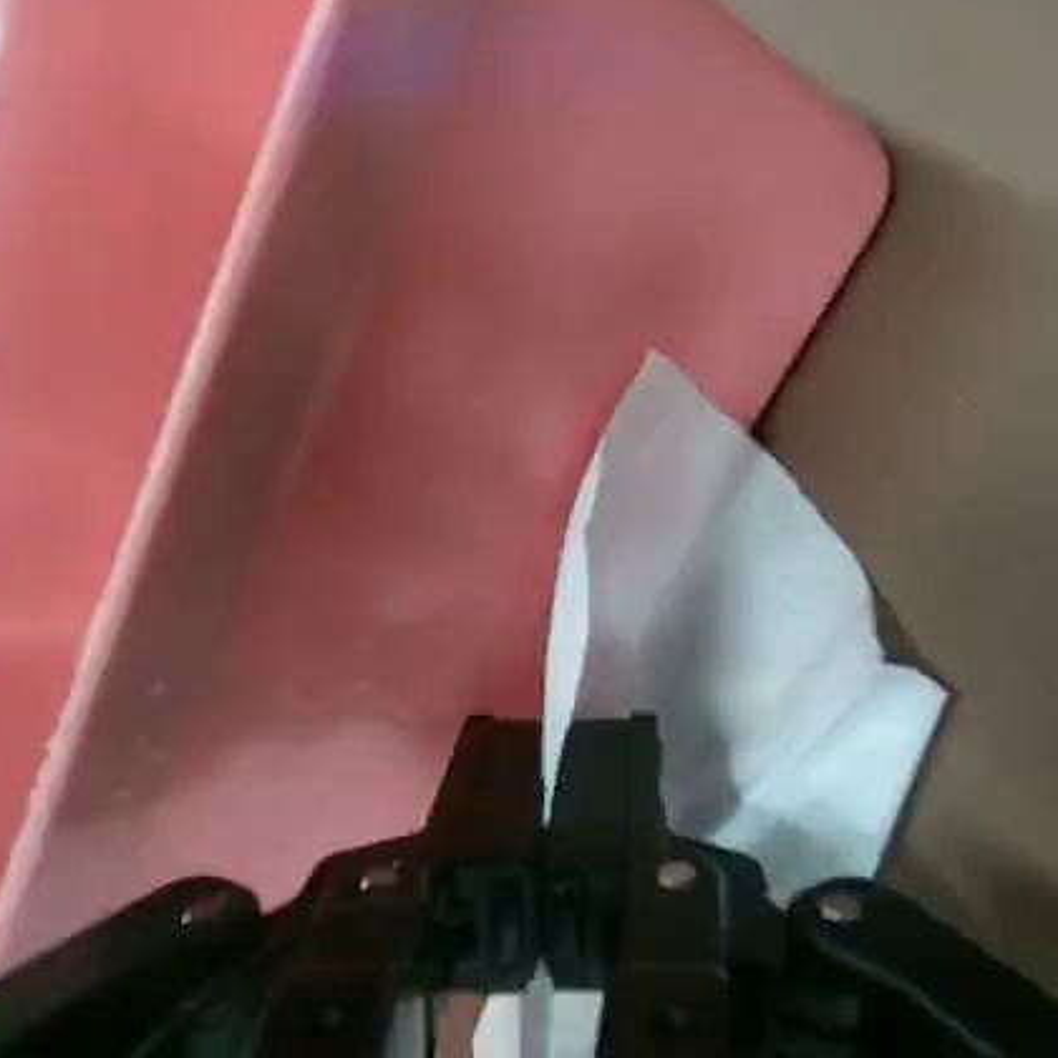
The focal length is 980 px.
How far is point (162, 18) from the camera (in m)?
0.28
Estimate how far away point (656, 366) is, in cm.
14.6
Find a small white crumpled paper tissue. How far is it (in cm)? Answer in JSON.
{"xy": [729, 643], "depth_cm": 16.5}
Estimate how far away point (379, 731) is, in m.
0.16
